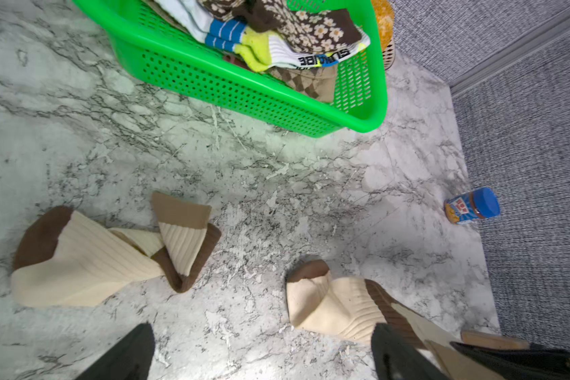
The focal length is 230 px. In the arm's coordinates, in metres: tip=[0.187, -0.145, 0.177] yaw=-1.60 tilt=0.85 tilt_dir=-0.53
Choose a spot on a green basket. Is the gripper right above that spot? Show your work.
Green basket: pixel (140, 39)
Going straight down, the gripper lands at: (184, 295)
Offset right in the image ≈ -0.063 m
Offset up in the image ≈ 0.187 m
Image right, in the arm's axes = (cos(yaw), sin(yaw)) = (cos(-1.60), sin(-1.60)) = (-0.029, -1.000)
Image up, in the arm's axes = (-sin(yaw), cos(yaw)) = (1.000, -0.029)
Move = offset right × image right + offset up × image up = -0.063 × (-0.029, -1.000) + 0.187 × (1.000, -0.029) = (0.189, 0.058) m
New position = tip + move = (0.187, -0.145) + (0.189, 0.058) = (0.376, -0.087) m
Distance to move = √(0.189² + 0.058²) = 0.198 m
Lined up (within 0.02 m)? 0.198 ≥ 0.02, so no
